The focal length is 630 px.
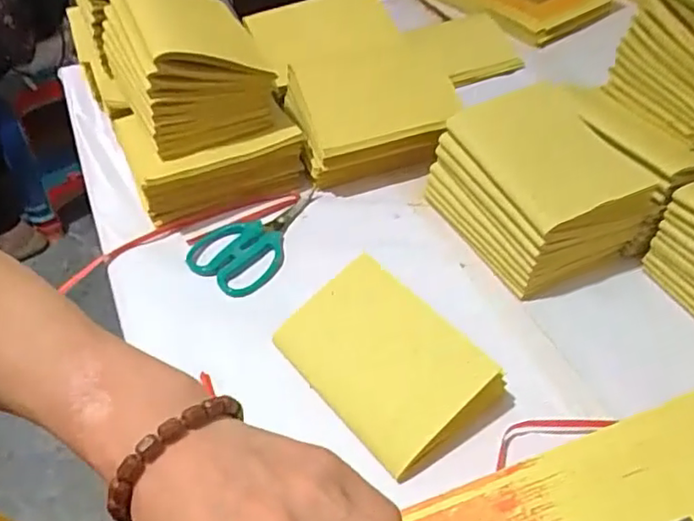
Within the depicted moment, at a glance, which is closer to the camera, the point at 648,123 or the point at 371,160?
the point at 648,123

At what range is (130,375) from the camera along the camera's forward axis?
0.26 meters

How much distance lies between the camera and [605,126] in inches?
23.89

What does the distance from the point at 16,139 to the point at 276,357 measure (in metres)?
1.43

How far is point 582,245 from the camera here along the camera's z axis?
1.765ft

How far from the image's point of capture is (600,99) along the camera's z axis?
2.026 ft

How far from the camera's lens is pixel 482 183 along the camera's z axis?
22.42 inches

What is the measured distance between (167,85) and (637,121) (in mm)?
438

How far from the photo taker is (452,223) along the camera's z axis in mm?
627

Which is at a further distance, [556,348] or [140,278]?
[140,278]

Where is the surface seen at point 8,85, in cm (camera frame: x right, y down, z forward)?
(-84.5, -43.7, 156.2)

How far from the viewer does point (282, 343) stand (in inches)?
20.71

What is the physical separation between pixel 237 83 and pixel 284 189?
0.13m

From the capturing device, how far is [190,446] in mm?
236

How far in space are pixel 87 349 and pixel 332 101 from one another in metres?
0.55

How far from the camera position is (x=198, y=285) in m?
0.60

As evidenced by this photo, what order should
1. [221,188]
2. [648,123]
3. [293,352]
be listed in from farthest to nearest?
[221,188] → [648,123] → [293,352]

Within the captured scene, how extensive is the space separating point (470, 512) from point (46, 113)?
1.65m

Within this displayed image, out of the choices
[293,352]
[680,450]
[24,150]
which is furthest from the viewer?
[24,150]

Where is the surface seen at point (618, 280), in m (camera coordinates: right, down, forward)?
(0.247, 0.018, 0.570)

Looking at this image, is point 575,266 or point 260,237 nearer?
point 575,266

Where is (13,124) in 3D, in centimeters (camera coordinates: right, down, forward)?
(-86.2, -35.1, 161.7)

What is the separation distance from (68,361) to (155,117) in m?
0.36
